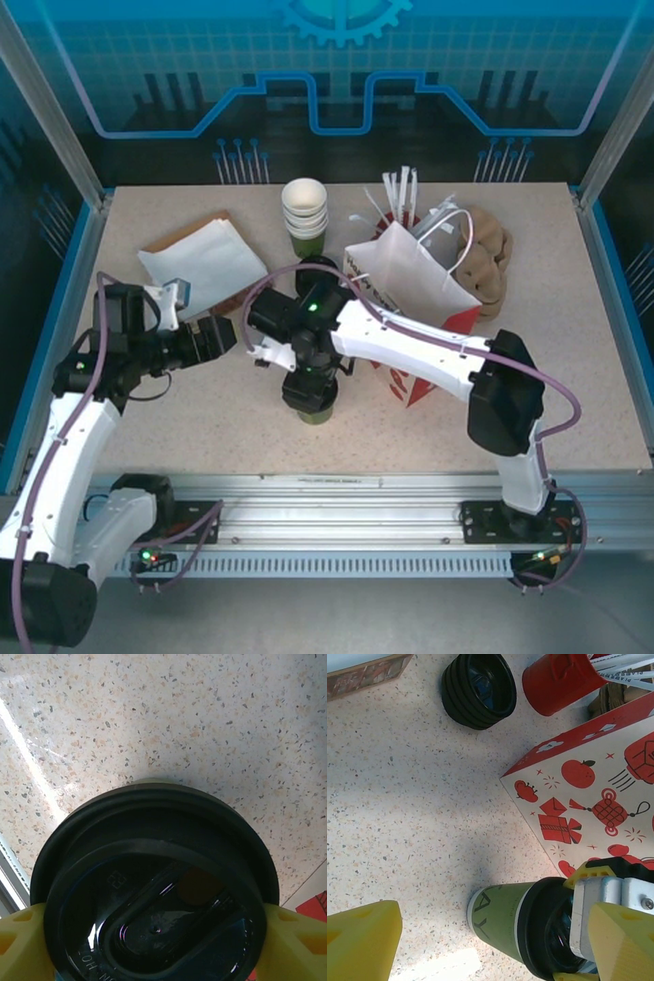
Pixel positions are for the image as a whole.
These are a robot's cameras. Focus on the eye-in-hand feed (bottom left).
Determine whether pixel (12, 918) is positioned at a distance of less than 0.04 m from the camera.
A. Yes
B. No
B. No
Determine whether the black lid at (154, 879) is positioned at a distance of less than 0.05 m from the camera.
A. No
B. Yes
A. No
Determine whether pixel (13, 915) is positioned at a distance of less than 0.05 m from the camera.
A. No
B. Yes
A. No
